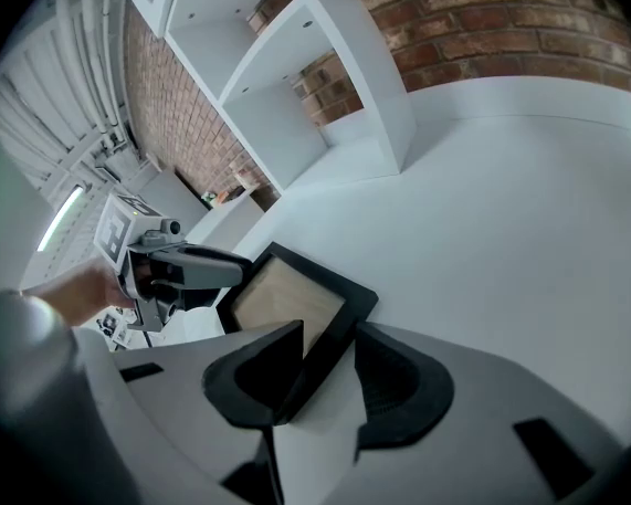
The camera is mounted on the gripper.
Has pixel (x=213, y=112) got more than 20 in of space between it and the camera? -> Yes.
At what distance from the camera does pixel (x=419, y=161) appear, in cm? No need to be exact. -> 20 cm.
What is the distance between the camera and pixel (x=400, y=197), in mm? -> 178 mm.
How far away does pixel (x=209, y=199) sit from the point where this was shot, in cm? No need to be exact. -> 157 cm.
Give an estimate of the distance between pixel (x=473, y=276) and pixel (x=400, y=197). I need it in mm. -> 122 mm.
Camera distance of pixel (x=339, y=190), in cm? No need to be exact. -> 26 cm.
